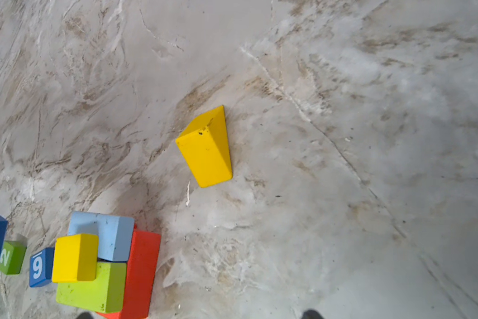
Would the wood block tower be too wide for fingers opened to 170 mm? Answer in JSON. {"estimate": false}
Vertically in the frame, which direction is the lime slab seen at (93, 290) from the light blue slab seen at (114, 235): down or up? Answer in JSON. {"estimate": "down"}
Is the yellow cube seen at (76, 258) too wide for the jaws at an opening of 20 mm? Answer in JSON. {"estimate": true}
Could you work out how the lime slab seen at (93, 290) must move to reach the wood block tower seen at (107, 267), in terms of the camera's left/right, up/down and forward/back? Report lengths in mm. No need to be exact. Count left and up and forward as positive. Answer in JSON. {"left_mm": -10, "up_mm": 15, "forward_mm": -1}
